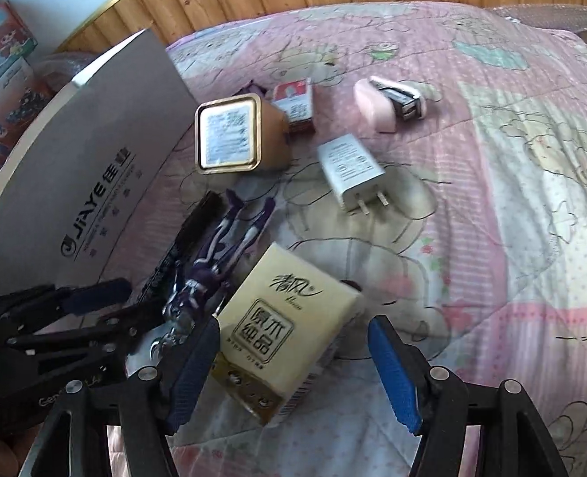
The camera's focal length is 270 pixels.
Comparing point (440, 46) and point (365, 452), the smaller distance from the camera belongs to point (365, 452).
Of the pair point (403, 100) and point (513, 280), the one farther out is point (403, 100).
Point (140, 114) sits 8 inches from the camera.
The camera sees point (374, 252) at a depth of 6 inches.
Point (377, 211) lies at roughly 6 inches from the camera.
